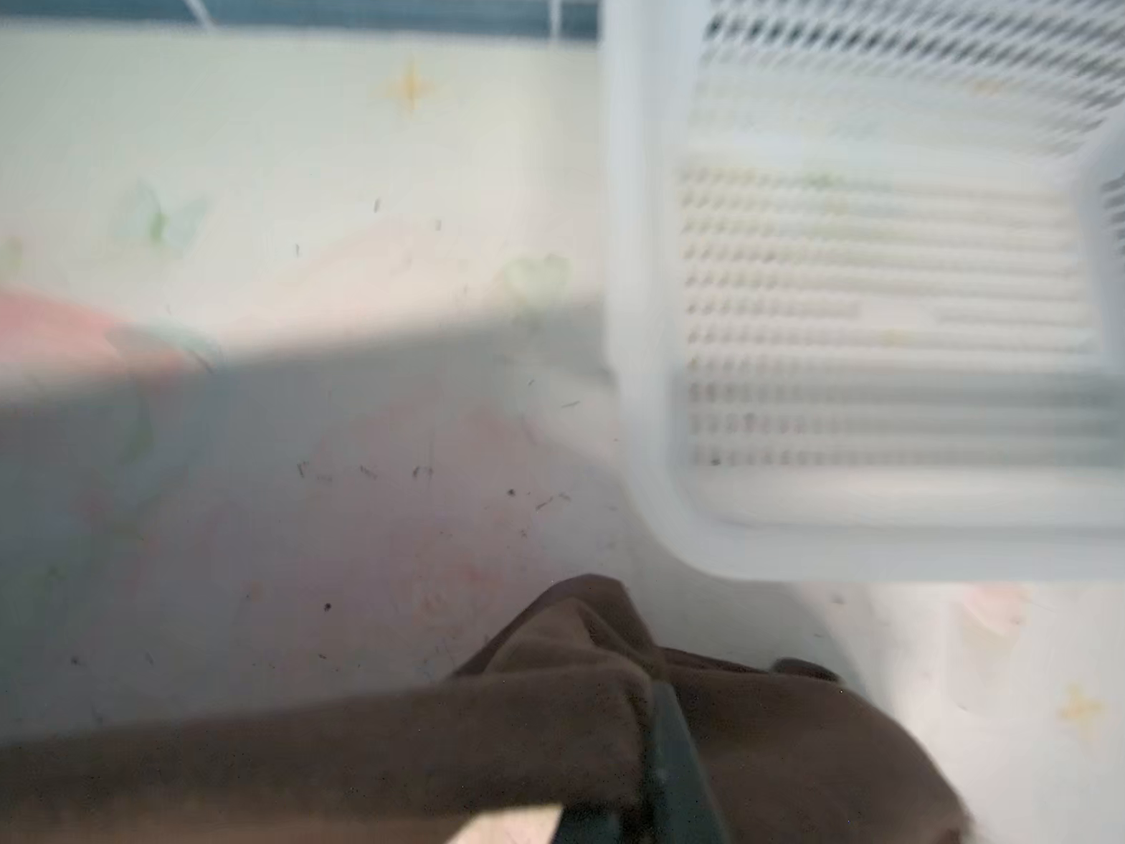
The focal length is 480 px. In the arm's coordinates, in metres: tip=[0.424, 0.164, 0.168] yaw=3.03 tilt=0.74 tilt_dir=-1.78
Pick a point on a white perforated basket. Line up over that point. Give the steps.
White perforated basket: pixel (956, 295)
Where the gripper would land: (624, 709)
Offset right in the picture ~ 0.217 m
Offset up in the picture ~ 0.176 m
Picture right, in the arm's axes = (cos(yaw), sin(yaw)) = (cos(3.03), sin(3.03)) = (-0.994, 0.111)
Picture up, in the arm's axes = (-sin(yaw), cos(yaw)) = (-0.111, -0.994)
Move = offset right * picture right + offset up * picture up = 0.217 * (-0.994, 0.111) + 0.176 * (-0.111, -0.994) = (-0.235, -0.151) m
New position = tip + move = (0.424, 0.164) + (-0.235, -0.151) = (0.189, 0.013) m
Distance to move = sqrt((-0.235)**2 + (-0.151)**2) = 0.279 m
Lined up before the move (within 0.02 m)? 0.279 >= 0.02, so no
